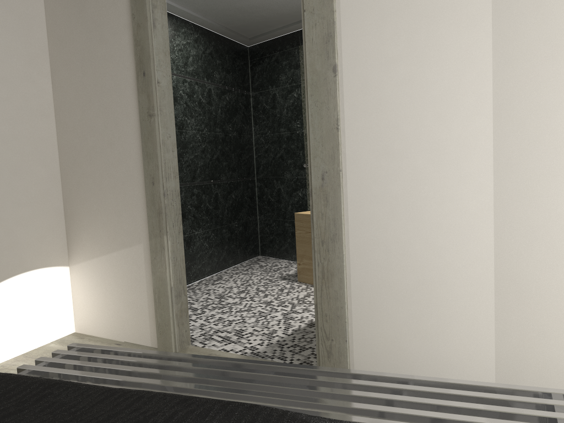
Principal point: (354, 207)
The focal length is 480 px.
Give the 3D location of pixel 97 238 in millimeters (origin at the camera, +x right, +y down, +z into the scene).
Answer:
(-1874, 221, 3509)

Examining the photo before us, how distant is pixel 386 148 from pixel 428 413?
144 cm

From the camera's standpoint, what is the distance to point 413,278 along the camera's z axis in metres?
2.49

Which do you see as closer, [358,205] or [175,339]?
[358,205]

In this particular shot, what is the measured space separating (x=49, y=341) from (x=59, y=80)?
6.27 feet

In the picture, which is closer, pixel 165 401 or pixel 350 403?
pixel 165 401

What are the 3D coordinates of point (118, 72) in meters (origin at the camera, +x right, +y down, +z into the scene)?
(-1.58, -0.91, 3.23)

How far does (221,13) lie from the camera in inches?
198

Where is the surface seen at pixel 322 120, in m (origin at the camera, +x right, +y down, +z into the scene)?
(-0.17, -0.46, 2.55)

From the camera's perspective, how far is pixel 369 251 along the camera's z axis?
2.54 meters

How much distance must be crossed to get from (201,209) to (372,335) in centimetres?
335

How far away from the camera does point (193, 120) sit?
17.1 ft

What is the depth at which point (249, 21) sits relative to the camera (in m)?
5.36

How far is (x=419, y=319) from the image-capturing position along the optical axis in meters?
2.50

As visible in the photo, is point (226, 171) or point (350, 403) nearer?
point (350, 403)

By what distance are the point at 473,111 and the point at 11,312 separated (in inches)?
128

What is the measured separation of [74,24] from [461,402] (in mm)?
3557

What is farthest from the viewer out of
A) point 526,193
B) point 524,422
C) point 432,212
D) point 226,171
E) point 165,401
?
point 226,171

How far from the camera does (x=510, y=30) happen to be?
87.4 inches

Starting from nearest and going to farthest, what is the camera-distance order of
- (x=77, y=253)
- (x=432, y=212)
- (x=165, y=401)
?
(x=165, y=401)
(x=432, y=212)
(x=77, y=253)

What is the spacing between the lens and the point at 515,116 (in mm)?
2246

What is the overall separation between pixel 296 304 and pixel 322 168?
2.03 meters

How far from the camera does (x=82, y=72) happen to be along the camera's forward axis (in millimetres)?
3397
